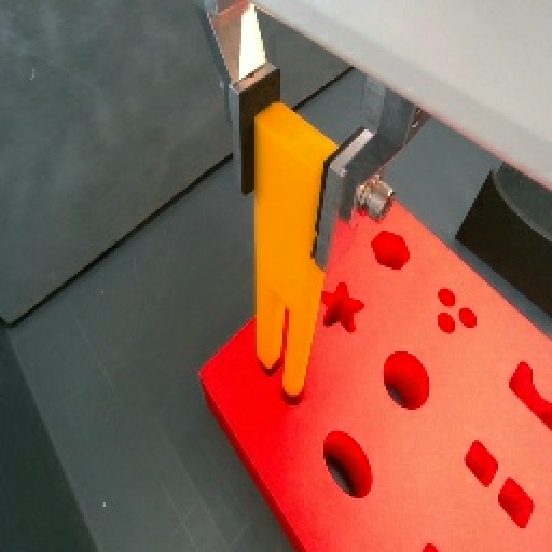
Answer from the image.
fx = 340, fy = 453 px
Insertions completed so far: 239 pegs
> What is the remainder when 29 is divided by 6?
The remainder is 5.
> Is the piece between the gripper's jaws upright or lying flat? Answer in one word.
upright
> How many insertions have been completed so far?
239 pegs
> Please tell me the depth of the point at x=369, y=37 as seen from the camera. (Unit: cm)
about 7.1 cm
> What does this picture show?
A metal gripper holds a yellow-orange two-pronged piece over a red board with holes of different shapes.
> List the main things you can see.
gripper jaws, two-pronged peg, board with holes, dark surface
